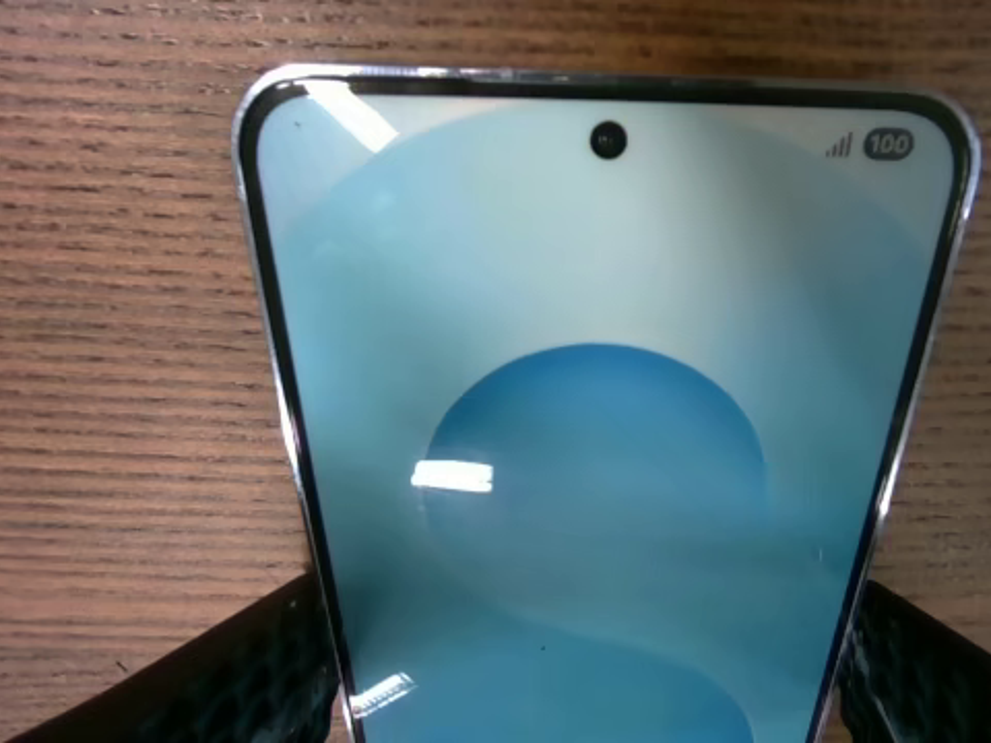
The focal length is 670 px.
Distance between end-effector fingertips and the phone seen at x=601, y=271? That's about 2 in.
